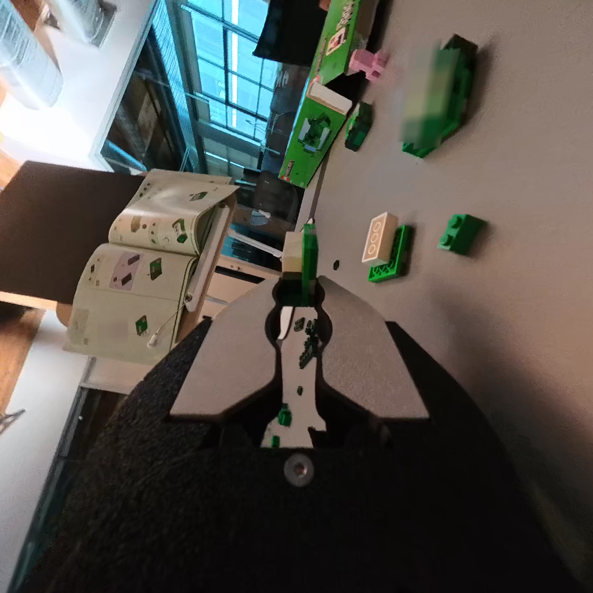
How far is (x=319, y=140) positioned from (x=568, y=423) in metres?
0.522

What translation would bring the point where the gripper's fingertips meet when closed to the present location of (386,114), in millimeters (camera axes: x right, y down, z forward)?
(90, -174, 106)

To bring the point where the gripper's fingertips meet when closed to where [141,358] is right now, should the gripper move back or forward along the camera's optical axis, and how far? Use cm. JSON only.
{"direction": "forward", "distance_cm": 24.4}

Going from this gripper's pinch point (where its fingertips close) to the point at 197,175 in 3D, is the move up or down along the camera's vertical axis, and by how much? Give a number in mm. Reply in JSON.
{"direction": "up", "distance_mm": 242}

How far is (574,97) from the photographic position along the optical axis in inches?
3.40

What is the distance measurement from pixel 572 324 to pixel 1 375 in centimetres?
470.2

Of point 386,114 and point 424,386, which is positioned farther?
point 386,114

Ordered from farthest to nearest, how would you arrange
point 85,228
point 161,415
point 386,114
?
point 85,228
point 386,114
point 161,415

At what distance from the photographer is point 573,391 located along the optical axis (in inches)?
2.63

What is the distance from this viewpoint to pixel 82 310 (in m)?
0.398

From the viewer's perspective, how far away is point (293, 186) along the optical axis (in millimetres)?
3075

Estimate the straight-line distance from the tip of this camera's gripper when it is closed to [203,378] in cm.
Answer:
8.4

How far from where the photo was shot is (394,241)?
0.161m

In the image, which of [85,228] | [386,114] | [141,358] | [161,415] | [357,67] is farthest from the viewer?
[85,228]

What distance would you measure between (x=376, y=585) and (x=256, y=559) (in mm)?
18

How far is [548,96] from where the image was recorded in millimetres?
95

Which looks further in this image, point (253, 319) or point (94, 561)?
point (253, 319)

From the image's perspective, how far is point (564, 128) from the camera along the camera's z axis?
0.087 m

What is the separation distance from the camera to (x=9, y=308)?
9.729 feet

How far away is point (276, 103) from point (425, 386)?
4.544 meters

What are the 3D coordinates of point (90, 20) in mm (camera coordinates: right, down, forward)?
(-1892, -2543, 2290)

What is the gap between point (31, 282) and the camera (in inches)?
16.61

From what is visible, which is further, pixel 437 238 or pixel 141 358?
pixel 141 358

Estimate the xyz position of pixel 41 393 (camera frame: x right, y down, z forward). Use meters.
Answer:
(-3.201, 1.214, 3.120)

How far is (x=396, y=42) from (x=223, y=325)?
37.9 cm

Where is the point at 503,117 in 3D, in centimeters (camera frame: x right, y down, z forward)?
(9.4, -8.1, 11.3)

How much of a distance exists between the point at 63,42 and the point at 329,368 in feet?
12.987
